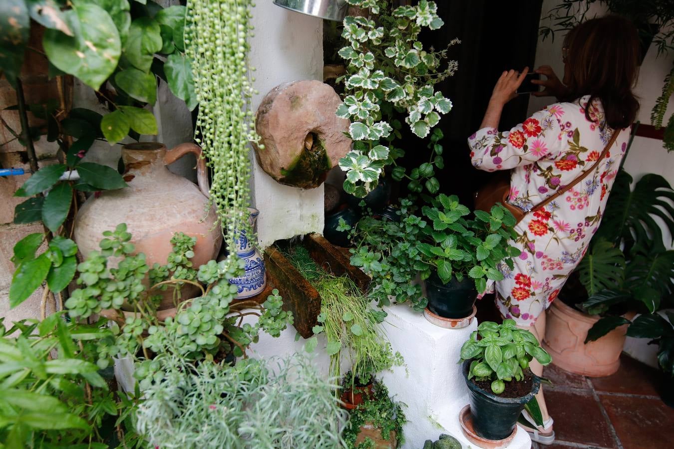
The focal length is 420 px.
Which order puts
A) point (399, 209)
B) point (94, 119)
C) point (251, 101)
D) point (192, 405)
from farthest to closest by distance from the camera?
point (399, 209) → point (251, 101) → point (94, 119) → point (192, 405)

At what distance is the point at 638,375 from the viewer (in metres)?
2.51

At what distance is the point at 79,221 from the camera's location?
113 cm

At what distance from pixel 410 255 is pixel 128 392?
891mm

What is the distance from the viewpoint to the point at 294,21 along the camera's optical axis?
1351 mm

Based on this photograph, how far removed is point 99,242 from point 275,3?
77 centimetres

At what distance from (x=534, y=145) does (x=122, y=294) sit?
153 centimetres

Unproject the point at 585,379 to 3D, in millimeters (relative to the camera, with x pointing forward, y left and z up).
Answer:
(2473, -1448, -904)

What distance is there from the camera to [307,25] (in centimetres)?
139

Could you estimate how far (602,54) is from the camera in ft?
5.52

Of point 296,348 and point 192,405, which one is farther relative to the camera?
point 296,348

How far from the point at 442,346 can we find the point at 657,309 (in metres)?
1.77

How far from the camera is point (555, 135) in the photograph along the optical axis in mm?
1677

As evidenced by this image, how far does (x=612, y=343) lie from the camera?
244 cm

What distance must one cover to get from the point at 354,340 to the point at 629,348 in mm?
2182

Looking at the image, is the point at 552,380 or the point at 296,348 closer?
the point at 296,348

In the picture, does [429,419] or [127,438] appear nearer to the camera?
[127,438]

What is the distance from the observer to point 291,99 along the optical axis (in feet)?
4.13

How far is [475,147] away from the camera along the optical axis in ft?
5.86

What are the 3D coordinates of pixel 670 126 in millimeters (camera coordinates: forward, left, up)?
(2109, -1657, 488)

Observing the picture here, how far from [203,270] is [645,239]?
99.7 inches

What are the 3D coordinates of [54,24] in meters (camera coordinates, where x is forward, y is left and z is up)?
(0.75, 0.50, 0.35)

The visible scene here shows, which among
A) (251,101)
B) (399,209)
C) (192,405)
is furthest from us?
(399,209)
